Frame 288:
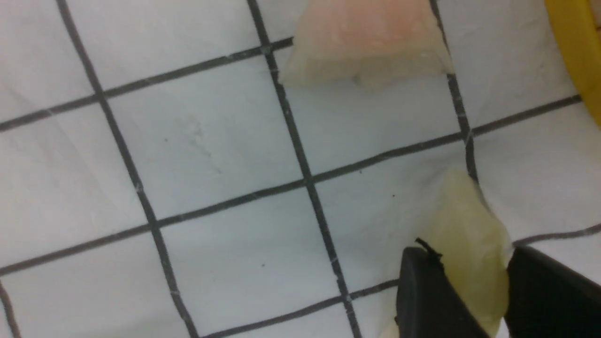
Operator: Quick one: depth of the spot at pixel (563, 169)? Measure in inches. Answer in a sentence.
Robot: The camera is separated from the spot at pixel (563, 169) by 5.2 in.
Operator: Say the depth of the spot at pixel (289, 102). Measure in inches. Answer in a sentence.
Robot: From the viewpoint of this photo, the spot at pixel (289, 102) is 4.9 in away.
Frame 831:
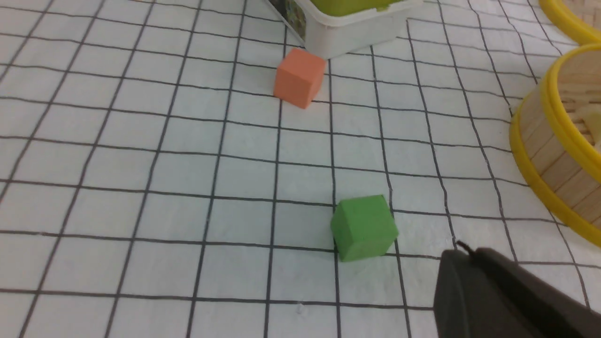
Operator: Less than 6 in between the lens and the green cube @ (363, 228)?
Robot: no
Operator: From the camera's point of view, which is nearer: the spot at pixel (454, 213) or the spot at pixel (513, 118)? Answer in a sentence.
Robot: Of the spot at pixel (454, 213) and the spot at pixel (513, 118), the one in front from the camera's view is the spot at pixel (454, 213).
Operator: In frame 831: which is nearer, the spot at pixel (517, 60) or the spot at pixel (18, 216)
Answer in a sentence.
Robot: Between the spot at pixel (517, 60) and the spot at pixel (18, 216), the lens is nearest to the spot at pixel (18, 216).
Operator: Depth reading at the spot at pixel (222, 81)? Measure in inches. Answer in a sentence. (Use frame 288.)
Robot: The distance from the camera to the spot at pixel (222, 81) comes out to 4.8 in.
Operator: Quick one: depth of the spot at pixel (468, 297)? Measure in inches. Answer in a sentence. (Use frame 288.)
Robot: Along the camera's viewing axis, the spot at pixel (468, 297) is 4.3 in out.
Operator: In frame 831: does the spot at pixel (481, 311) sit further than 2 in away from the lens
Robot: yes
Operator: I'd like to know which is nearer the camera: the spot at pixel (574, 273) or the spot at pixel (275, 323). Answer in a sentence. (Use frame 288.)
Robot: Of the spot at pixel (574, 273) and the spot at pixel (275, 323), the lower depth value goes to the spot at pixel (574, 273).
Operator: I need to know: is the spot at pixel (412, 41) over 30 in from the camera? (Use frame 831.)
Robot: no
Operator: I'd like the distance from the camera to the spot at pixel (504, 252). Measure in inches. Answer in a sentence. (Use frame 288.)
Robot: The spot at pixel (504, 252) sits 4.5 in from the camera.
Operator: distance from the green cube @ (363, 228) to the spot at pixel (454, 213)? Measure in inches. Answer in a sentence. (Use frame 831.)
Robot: Taking depth into account, the green cube @ (363, 228) and the spot at pixel (454, 213) are 4.2 in apart.
